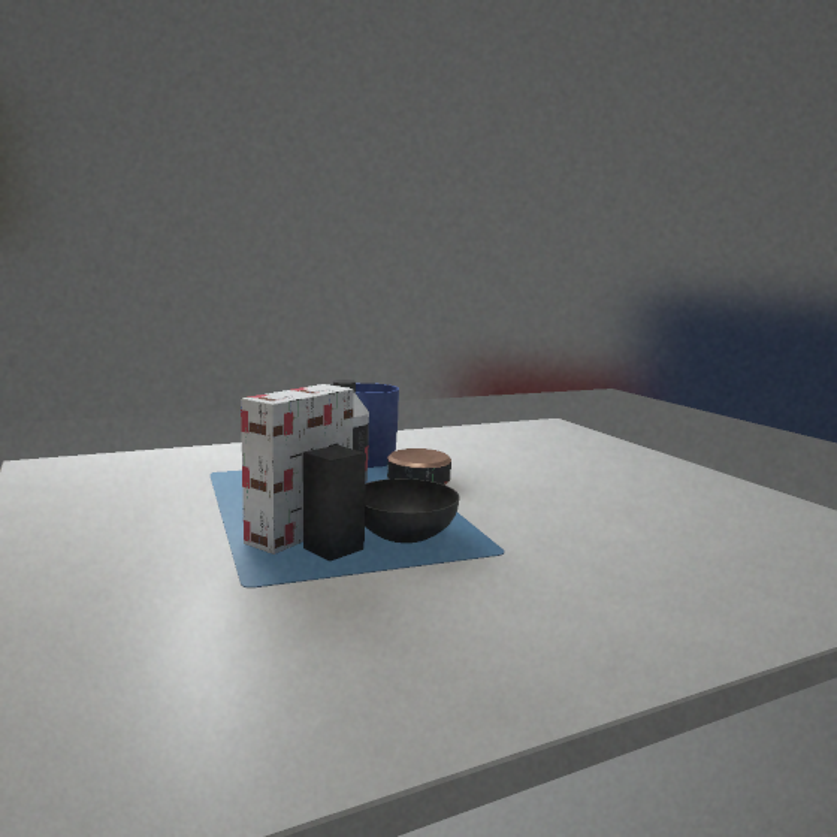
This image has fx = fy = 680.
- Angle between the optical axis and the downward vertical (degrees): 78 degrees
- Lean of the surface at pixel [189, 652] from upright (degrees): 90 degrees
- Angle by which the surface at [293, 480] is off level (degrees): 90 degrees
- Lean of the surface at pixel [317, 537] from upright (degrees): 0 degrees
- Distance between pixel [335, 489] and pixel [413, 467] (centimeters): 23.9 cm
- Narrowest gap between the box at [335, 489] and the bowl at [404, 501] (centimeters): 0.7 cm
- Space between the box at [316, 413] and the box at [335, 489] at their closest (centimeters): 1.2 cm
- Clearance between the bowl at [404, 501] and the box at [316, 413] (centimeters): 0.9 cm
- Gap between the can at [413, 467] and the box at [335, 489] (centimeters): 18.3 cm
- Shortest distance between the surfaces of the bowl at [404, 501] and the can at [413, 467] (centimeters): 8.9 cm
